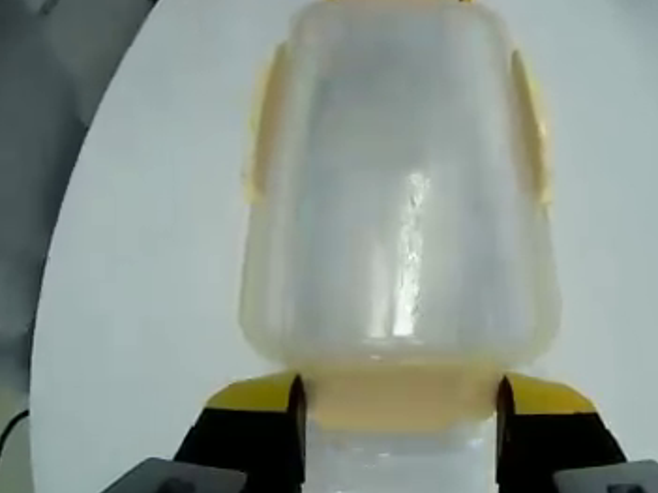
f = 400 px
Tell me by how much the surface at (195, 98) is farther from the camera than the surface at (244, 255). Round it. Answer: Around 2 inches, I think.
Tell me by how much the surface at (531, 38) is farther from the camera than the surface at (642, 385). Round it. Answer: Around 3 inches, I think.
Tell me by how much the surface at (184, 77) is farther from the camera than the surface at (137, 291). Round it. Answer: Around 2 inches, I think.
Could you estimate how far the surface at (540, 34) is from the camera? Round it. Answer: Depth: 11 inches.
Could you work out the distance between the surface at (642, 385) and the surface at (540, 34)? Round it. Answer: About 12 inches.
